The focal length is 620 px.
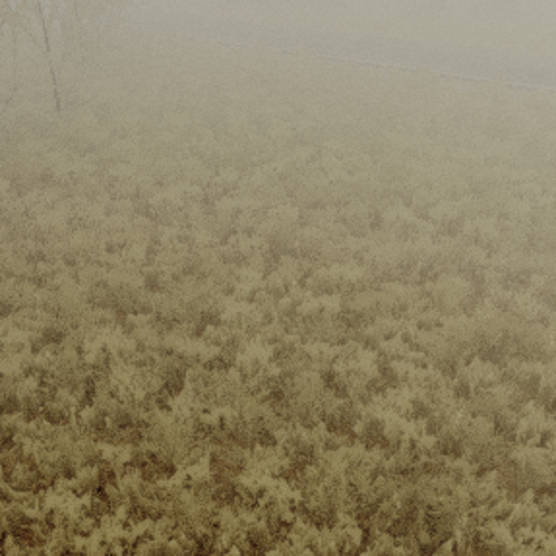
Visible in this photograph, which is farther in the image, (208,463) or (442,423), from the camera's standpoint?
(442,423)

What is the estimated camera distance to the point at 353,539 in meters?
5.21

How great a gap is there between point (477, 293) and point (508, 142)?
7.05 metres

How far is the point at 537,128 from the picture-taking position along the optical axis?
653 inches

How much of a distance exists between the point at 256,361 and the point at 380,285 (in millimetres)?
2766

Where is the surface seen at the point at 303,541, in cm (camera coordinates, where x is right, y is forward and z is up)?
(21, 512, -226)

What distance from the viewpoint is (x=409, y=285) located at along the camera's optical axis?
9505 millimetres

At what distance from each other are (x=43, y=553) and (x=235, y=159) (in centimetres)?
1113

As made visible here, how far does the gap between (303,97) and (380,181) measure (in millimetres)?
7011

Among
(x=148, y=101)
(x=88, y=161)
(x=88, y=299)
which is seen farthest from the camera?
(x=148, y=101)

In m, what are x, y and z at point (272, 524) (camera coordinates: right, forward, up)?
(-0.06, 5.46, -2.26)

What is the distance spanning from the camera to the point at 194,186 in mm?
12194

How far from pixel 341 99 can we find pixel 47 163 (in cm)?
942

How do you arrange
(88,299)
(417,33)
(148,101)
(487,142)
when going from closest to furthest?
(88,299)
(487,142)
(148,101)
(417,33)

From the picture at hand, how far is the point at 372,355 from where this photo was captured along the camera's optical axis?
7243 millimetres

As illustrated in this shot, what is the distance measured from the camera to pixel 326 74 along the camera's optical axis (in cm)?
2389

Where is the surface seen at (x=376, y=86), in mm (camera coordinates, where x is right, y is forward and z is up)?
(3224, 22100, 6333)

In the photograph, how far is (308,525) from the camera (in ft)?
16.9

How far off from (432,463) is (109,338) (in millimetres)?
3920

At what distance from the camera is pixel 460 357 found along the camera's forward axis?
775cm

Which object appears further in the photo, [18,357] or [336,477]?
[18,357]

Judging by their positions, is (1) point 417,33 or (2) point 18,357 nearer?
(2) point 18,357
